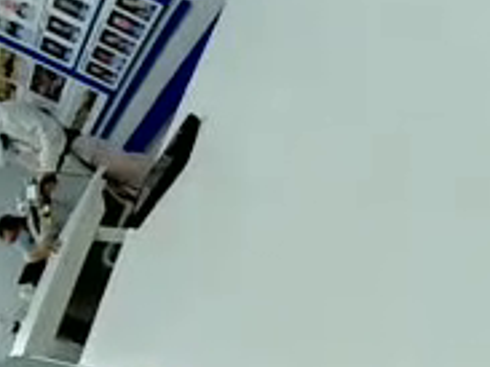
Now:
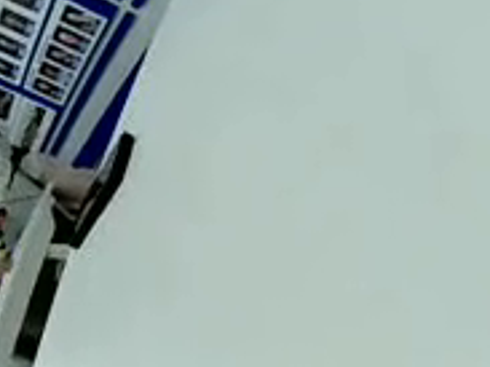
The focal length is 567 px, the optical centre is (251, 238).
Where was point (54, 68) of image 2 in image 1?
[108, 52]
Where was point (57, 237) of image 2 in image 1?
[107, 220]
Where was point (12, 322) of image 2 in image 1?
[57, 303]
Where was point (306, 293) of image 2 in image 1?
[403, 270]
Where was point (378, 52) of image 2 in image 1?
[473, 37]
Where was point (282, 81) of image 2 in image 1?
[367, 64]
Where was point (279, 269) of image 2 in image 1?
[372, 246]
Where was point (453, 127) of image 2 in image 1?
out of view
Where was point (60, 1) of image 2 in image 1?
out of view
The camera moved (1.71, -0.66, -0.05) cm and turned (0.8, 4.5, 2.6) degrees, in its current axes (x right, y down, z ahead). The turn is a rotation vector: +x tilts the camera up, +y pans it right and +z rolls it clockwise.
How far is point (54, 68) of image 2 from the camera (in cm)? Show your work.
In image 1: (108, 52)
Lens distortion: too large to triangulate
Estimated depth ≈ 312.9 cm
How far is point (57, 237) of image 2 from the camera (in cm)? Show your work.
In image 1: (107, 220)
Lens distortion: too large to triangulate
Estimated depth ≈ 209.8 cm
